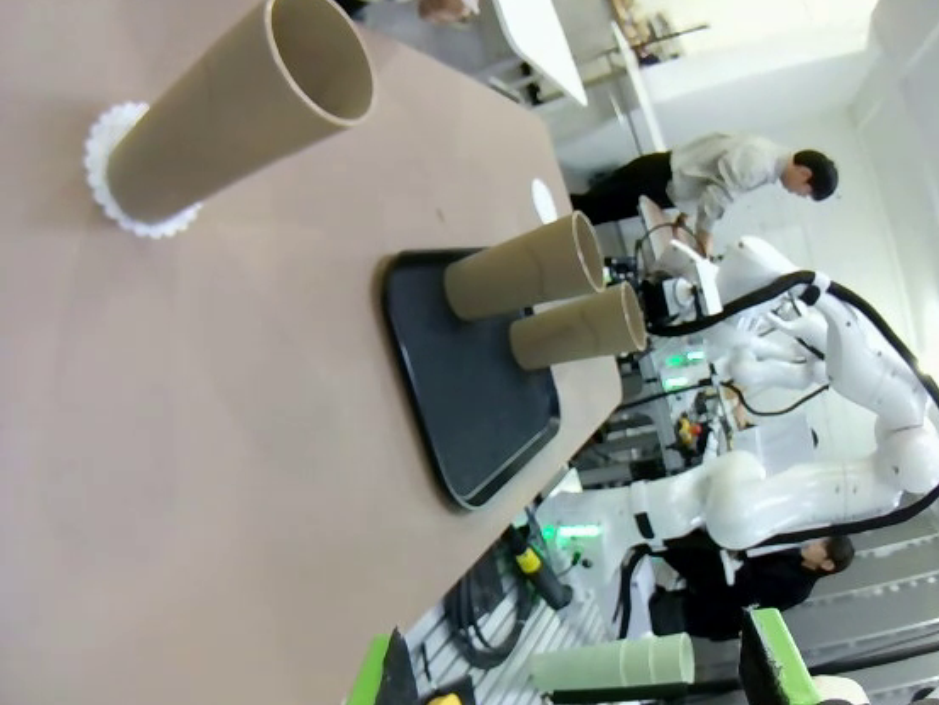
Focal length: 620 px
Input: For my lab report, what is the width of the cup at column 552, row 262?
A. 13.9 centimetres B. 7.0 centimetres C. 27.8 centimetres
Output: B
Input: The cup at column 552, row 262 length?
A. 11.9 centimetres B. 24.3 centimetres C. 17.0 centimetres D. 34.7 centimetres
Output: C
